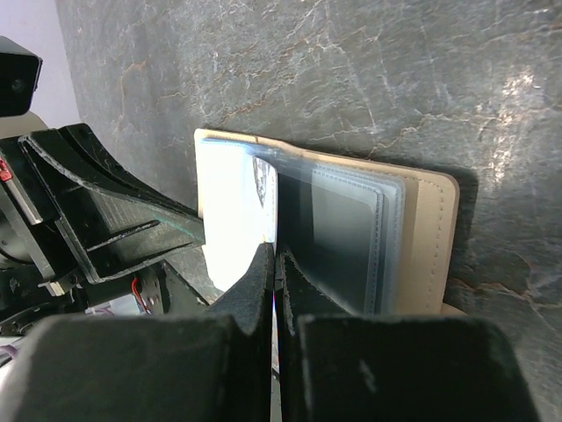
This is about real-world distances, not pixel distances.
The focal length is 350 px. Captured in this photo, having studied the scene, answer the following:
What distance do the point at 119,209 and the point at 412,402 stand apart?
221mm

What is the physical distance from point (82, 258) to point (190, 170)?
0.296 ft

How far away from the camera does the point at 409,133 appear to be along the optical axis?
0.349ft

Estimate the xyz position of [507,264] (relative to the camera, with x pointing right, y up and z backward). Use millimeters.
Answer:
(62, -14, -93)

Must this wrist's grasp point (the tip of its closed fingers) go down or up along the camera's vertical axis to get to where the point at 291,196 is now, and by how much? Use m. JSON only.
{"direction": "up", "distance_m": 0.024}

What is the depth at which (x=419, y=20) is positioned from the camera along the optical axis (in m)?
0.096

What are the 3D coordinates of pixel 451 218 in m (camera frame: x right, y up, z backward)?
(0.048, -0.002, -0.096)

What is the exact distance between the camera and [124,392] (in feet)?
0.098

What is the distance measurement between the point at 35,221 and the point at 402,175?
207 mm

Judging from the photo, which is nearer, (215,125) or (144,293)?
(215,125)

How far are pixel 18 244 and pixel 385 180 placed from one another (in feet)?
0.775

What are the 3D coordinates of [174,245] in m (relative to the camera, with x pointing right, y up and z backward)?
(-0.069, -0.022, -0.224)

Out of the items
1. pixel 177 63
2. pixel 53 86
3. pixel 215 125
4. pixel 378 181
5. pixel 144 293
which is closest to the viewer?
pixel 378 181

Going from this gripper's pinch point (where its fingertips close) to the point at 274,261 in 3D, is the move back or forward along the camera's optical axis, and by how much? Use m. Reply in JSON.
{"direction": "back", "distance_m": 0.025}

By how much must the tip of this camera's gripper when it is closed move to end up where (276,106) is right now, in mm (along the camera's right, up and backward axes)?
(1, 65, -5)

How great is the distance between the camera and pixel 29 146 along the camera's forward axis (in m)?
0.199

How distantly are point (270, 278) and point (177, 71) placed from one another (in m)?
0.175

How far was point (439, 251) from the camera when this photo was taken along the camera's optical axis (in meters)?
0.100

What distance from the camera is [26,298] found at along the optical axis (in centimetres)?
32.2

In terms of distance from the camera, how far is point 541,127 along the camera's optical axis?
0.080 metres

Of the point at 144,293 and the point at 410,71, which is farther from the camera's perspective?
the point at 144,293

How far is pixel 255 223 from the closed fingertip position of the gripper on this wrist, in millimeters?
25

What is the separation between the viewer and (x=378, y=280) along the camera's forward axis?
117 mm

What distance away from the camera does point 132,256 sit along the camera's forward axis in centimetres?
22.9

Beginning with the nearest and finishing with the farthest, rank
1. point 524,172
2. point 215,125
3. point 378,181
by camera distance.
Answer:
point 524,172 → point 378,181 → point 215,125

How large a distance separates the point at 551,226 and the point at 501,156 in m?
0.021

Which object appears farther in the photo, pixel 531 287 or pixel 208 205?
pixel 208 205
